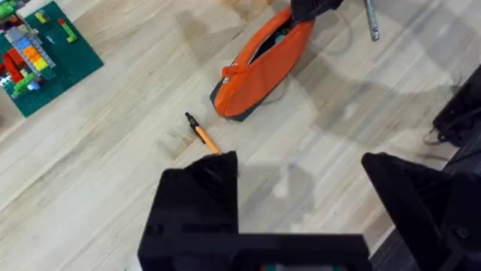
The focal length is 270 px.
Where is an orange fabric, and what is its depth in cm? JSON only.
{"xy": [254, 78], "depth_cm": 42.8}
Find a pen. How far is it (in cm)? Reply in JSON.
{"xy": [196, 127], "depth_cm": 47.9}
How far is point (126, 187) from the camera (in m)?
0.463
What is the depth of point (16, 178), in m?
0.455
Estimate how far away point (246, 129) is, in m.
0.493
